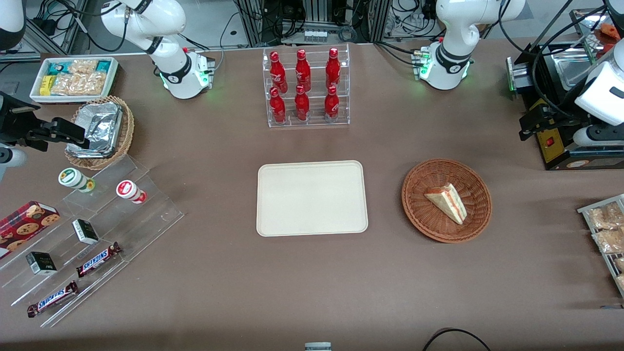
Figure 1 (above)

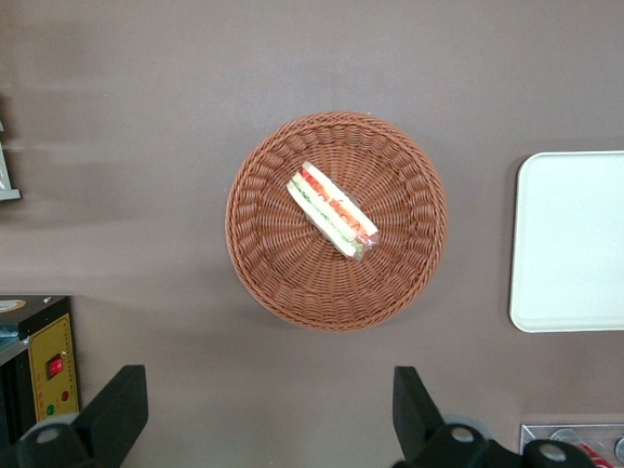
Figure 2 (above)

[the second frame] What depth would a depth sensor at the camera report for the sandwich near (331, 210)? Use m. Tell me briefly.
Roughly 0.514m.
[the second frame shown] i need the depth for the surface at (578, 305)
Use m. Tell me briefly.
0.633m or so.
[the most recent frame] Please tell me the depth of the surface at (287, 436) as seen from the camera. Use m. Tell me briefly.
It's roughly 0.663m from the lens.
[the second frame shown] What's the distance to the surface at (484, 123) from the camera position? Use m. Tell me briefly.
About 0.593m from the camera.
